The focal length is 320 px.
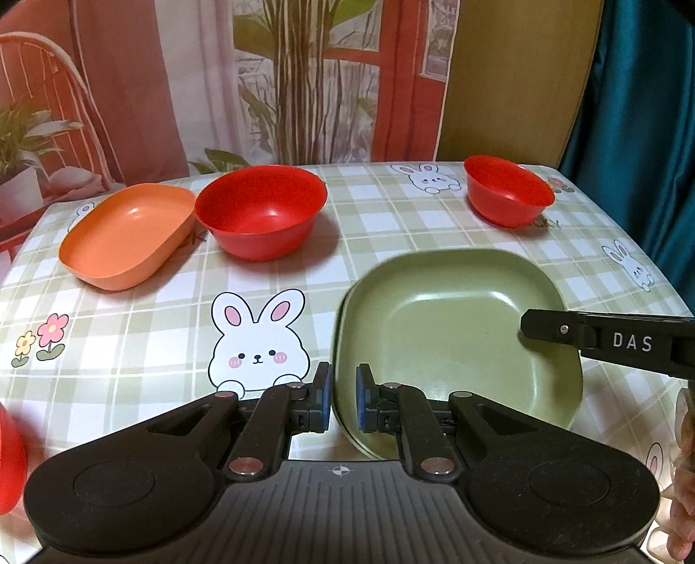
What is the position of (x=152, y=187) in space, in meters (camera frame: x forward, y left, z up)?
(0.323, 0.223, 0.119)

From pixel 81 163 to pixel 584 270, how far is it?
0.71 meters

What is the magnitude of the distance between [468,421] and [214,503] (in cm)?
6.3

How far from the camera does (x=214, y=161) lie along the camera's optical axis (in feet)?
1.42

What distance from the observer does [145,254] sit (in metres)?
0.28

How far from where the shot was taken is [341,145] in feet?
1.48

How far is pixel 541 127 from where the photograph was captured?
1.465ft

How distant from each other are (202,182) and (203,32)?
20.6cm

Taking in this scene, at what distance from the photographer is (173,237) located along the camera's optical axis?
0.870 feet

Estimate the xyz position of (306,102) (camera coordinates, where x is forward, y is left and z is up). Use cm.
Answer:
(38.9, 4.6, 25.5)

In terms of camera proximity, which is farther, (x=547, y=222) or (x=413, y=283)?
(x=547, y=222)

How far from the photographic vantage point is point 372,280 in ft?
0.66

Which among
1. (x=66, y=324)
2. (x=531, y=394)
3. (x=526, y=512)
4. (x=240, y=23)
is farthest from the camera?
(x=240, y=23)

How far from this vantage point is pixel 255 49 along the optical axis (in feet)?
1.02

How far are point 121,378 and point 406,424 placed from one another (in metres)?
0.22

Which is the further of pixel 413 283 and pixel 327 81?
pixel 327 81

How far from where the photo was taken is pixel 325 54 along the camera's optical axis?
334mm

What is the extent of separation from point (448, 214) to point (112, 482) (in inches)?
14.86

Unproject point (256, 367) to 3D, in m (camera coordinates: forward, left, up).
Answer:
(0.214, 0.058, -0.056)

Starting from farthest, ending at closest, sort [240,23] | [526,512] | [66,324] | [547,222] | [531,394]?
[547,222], [240,23], [66,324], [531,394], [526,512]

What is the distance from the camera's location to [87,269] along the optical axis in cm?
26.0

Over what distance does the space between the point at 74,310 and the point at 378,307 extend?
0.28 m

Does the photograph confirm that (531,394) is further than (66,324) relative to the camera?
No
